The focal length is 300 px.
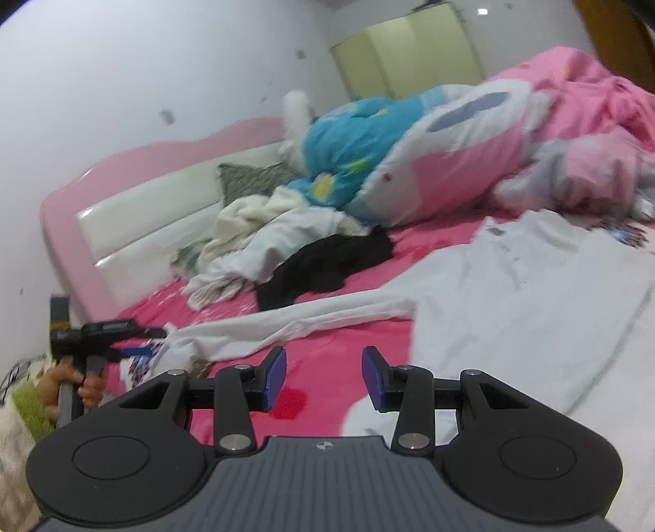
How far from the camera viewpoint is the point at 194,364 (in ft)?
1.37

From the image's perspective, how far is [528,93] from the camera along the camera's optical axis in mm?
494

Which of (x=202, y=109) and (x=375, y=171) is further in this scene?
(x=202, y=109)

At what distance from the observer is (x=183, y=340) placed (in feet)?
1.39

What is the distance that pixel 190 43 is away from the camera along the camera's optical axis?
108.2 cm

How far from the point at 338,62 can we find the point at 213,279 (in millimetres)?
2150

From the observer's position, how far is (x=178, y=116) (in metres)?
1.09

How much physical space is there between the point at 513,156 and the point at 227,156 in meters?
1.09

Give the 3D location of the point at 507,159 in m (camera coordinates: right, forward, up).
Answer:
(0.388, 0.536, 0.260)

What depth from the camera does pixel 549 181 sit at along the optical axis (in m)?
0.44

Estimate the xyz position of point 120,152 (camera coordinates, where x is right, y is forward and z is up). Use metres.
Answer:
(-0.765, 0.891, 0.484)

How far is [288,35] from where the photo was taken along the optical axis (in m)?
1.60

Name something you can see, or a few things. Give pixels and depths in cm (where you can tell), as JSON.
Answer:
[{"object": "pink headboard", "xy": [143, 192], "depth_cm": 93.3}, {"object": "rumpled pink quilt", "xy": [594, 123]}, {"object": "white long-sleeved garment", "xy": [512, 295], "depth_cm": 32.5}]

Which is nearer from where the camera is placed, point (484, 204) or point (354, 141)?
point (484, 204)

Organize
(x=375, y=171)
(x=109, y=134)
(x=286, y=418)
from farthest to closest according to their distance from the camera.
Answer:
(x=109, y=134), (x=375, y=171), (x=286, y=418)

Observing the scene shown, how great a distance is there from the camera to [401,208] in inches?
27.61

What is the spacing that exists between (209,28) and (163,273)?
1.35 meters

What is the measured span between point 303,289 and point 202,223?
734 millimetres
